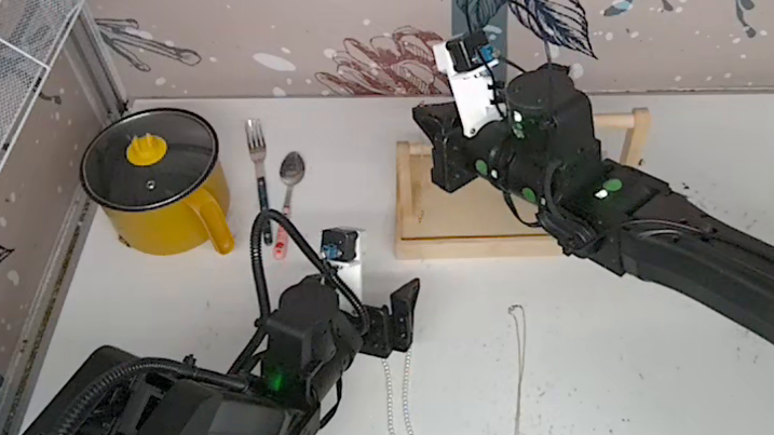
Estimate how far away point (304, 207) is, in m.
1.098
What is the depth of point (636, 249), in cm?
61.7
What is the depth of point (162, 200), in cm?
96.1
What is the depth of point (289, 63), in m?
1.225
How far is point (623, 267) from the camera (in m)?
0.634
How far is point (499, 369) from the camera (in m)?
0.948
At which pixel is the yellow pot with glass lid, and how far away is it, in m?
(162, 179), 0.976 m
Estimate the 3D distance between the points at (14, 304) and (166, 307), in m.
0.210
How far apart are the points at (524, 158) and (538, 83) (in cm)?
6.5
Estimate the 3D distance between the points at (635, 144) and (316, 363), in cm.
42.5
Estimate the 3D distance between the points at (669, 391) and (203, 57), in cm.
83.0
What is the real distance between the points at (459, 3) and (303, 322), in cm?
59.6
